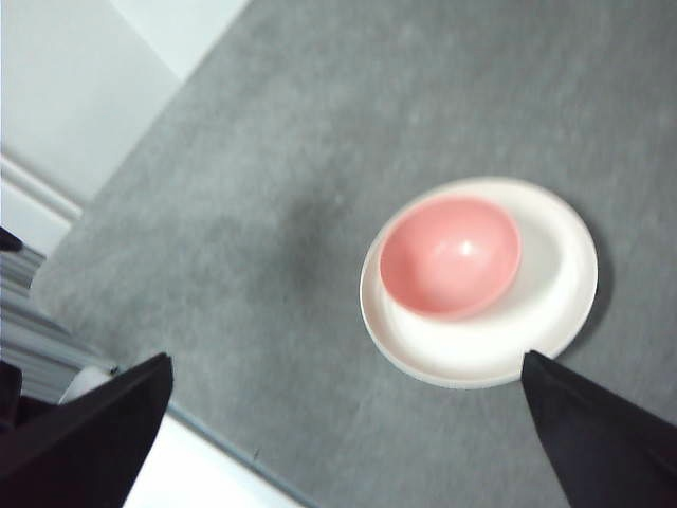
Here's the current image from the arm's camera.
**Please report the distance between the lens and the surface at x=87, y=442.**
89 mm

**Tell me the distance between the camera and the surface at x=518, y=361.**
380 mm

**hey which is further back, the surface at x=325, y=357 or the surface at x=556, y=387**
the surface at x=325, y=357

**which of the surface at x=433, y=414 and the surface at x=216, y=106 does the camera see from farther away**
the surface at x=216, y=106

